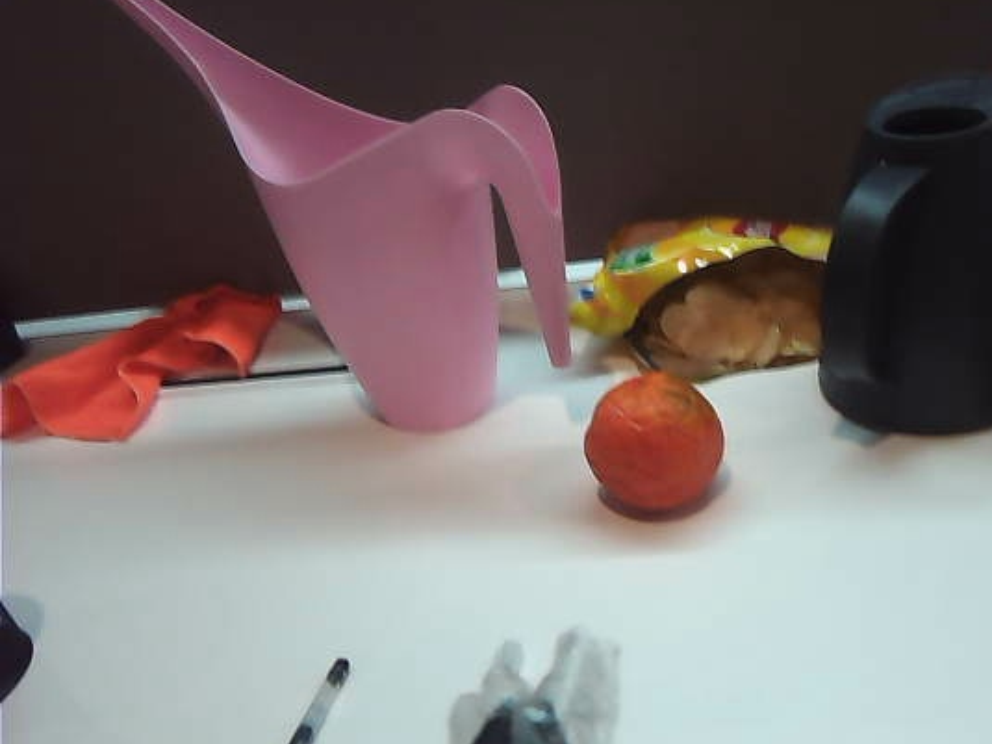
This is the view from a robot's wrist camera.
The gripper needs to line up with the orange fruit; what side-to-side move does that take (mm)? right by 28 millimetres
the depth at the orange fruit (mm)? 424 millimetres
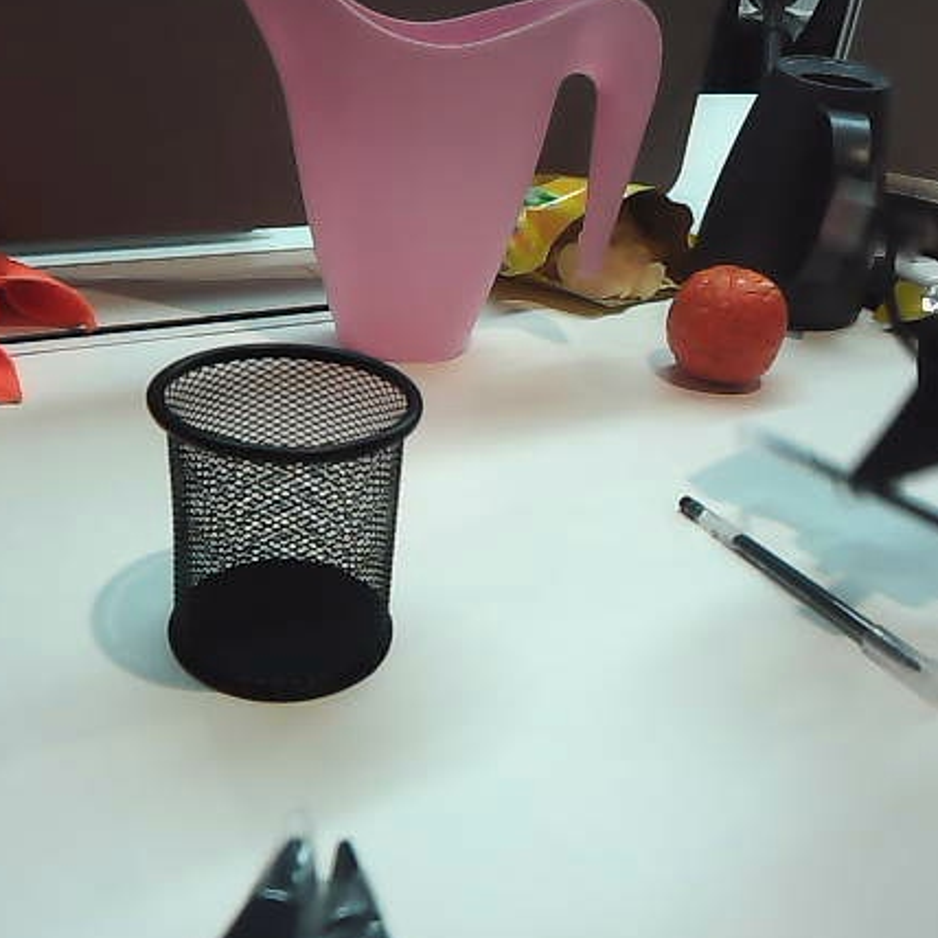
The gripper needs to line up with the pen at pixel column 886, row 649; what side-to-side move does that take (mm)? right by 194 millimetres
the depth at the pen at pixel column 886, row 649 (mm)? 395 millimetres
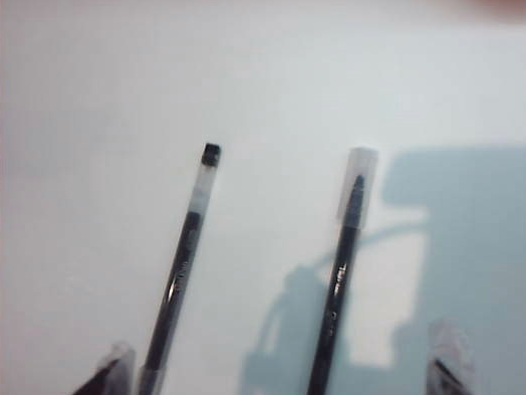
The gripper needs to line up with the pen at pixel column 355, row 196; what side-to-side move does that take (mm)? right by 23 millimetres
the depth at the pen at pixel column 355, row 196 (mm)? 210 millimetres
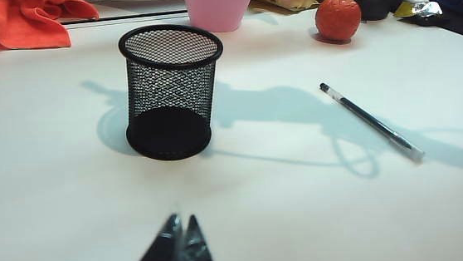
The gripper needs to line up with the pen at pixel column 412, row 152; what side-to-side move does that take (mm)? right by 204 millimetres
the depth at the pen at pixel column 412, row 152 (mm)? 384 millimetres
